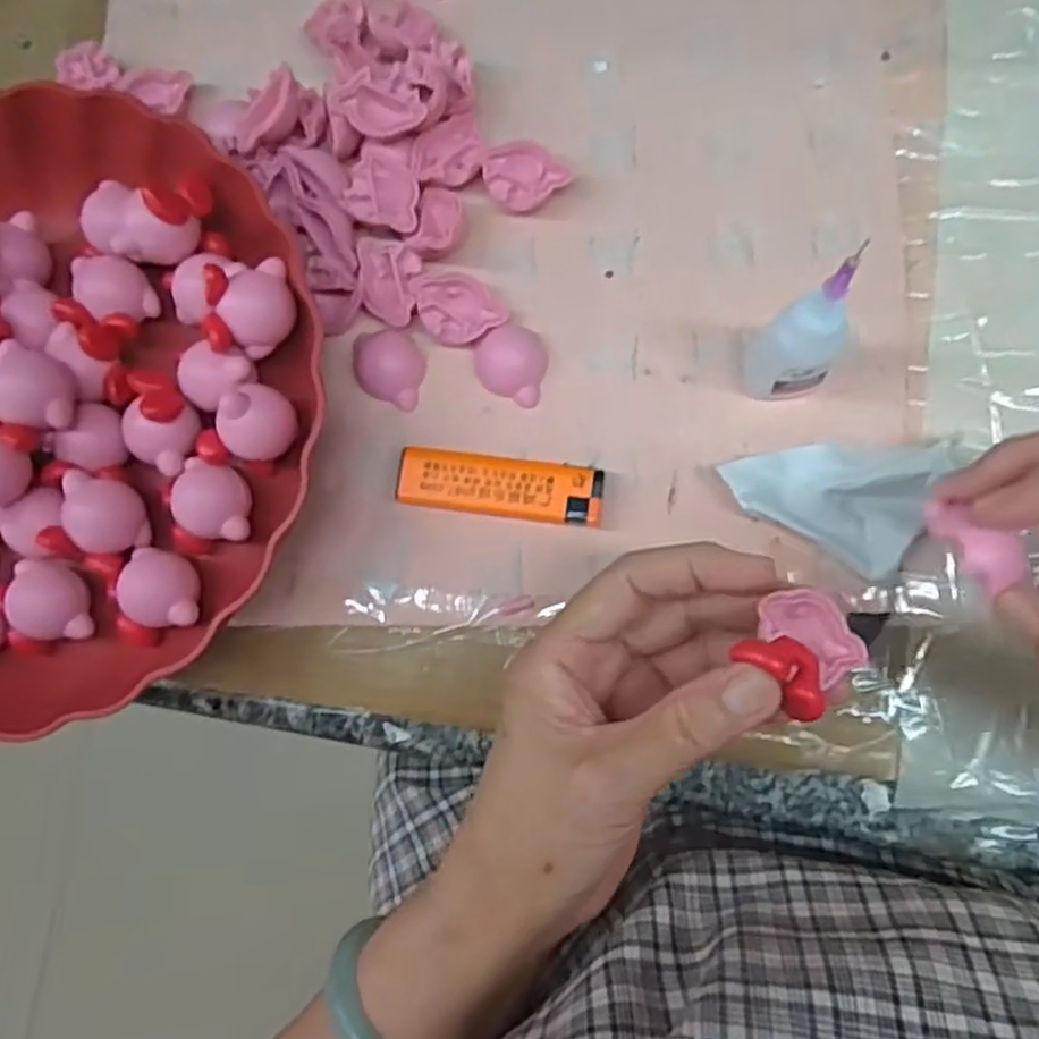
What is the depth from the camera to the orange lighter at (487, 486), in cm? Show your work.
Opposite edges: (398, 472), (603, 498)
Physical size across the view ≈ 8.1 cm
Apparent size = sqrt((603 - 398)^2 + (498 - 472)^2) = 207 px
Focal length ≈ 800 px
Depth = focal length * physical size / apparent size = 800 * 8.1 / 207 = 31.3 cm
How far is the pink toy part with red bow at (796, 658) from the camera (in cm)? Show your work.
Opposite edges: (758, 602), (837, 685)
Physical size across the view ≈ 3.4 cm
Apparent size = sqrt((837 - 758)^2 + (685 - 602)^2) = 115 px
Depth = focal length * physical size / apparent size = 800 * 3.4 / 115 = 23.7 cm
